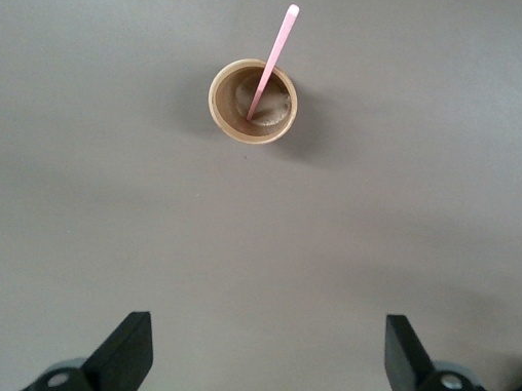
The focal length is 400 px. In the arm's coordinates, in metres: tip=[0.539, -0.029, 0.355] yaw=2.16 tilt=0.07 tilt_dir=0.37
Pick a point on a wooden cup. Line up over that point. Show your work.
Wooden cup: pixel (252, 102)
Going straight down, the gripper lands at: (291, 173)
Gap right in the picture ≈ -0.041 m
Gap up in the picture ≈ 0.091 m
Picture right, in the arm's axes = (cos(yaw), sin(yaw)) = (cos(2.16), sin(2.16)) = (-0.556, 0.831)
Picture up, in the arm's axes = (-sin(yaw), cos(yaw)) = (-0.831, -0.556)
Move = gap right · picture right + gap up · picture up = -0.041 · (-0.556, 0.831) + 0.091 · (-0.831, -0.556) = (-0.053, -0.085) m
New position = tip + move = (0.539, -0.029) + (-0.053, -0.085) = (0.486, -0.114) m
Distance to move = √((-0.053)² + (-0.085)²) = 0.100 m
Lined up to begin with (within 0.02 m)? 0.100 ≥ 0.02, so no
